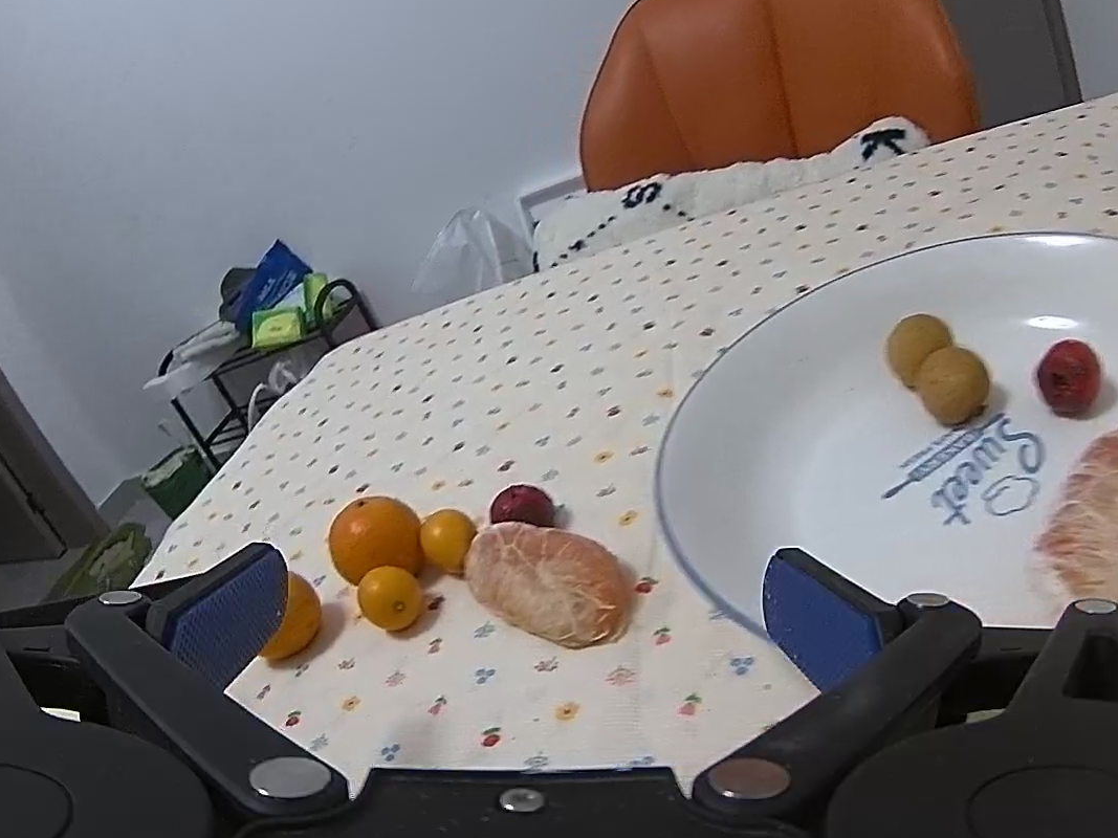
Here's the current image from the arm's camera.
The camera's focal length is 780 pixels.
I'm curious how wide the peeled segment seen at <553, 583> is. Just about 0.04 meters.
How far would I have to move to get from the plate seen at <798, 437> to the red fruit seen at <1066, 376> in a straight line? Close to 0.10 meters.
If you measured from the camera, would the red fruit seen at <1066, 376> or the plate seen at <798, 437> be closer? The red fruit is closer to the camera.
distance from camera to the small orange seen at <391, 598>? Approximately 0.28 meters.
